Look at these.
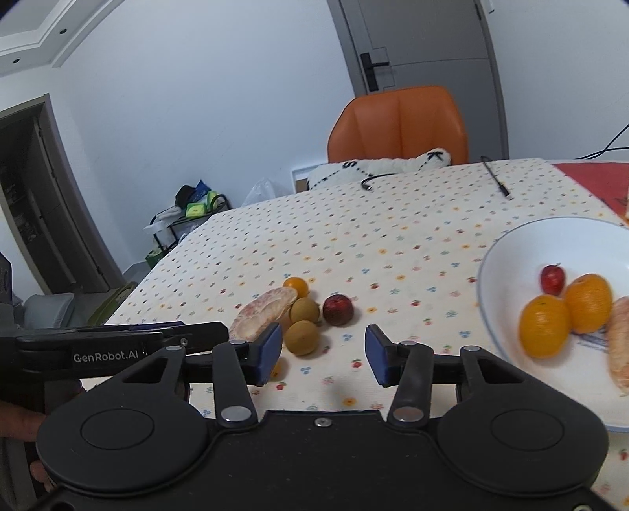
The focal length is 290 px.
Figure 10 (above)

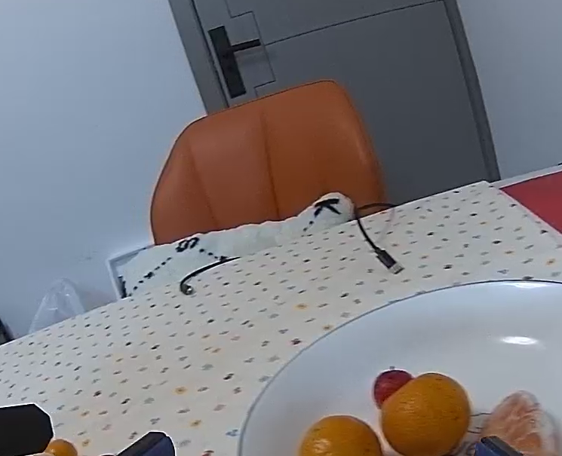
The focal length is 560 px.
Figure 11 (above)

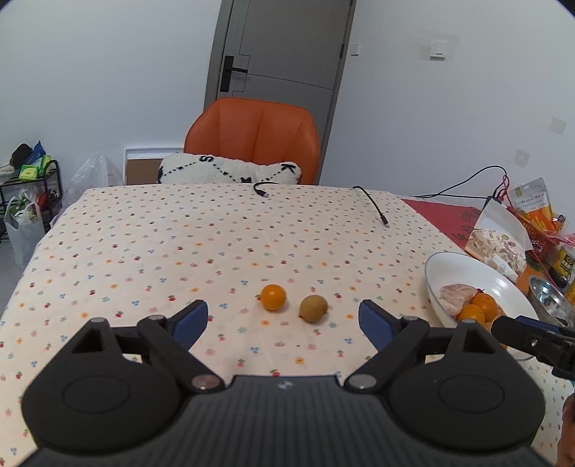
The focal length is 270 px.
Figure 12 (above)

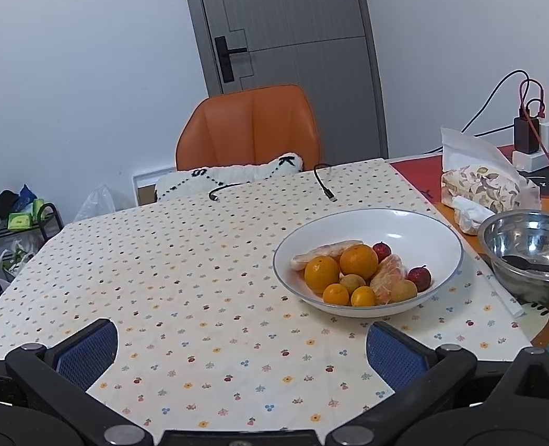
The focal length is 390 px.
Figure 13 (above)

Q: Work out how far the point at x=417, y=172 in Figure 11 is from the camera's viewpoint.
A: 73.5 inches.
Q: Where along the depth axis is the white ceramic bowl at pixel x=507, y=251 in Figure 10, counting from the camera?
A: Around 7.8 inches.
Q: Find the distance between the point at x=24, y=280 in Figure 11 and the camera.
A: About 74.8 inches from the camera.
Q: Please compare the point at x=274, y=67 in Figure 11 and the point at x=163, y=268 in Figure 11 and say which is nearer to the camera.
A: Closer: the point at x=163, y=268 in Figure 11
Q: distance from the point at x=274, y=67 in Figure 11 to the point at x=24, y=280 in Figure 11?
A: The distance is about 45.2 inches.
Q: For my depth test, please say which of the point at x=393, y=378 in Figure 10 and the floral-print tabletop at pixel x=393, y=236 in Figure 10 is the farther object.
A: The floral-print tabletop at pixel x=393, y=236 in Figure 10 is deeper.
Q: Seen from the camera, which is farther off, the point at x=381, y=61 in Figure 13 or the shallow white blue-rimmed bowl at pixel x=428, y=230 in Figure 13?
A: The point at x=381, y=61 in Figure 13 is the farther one.
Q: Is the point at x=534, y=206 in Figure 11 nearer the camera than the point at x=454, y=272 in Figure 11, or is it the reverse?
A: The point at x=454, y=272 in Figure 11.
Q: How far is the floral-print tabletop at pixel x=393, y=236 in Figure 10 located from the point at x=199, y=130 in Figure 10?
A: Roughly 72.3 inches.
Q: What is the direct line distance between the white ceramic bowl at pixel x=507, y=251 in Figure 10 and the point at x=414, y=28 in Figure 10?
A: 65.0 inches
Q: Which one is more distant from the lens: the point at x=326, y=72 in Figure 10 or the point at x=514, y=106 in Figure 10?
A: The farther one is the point at x=326, y=72 in Figure 10.
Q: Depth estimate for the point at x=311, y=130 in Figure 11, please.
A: It's 39.6 inches away.
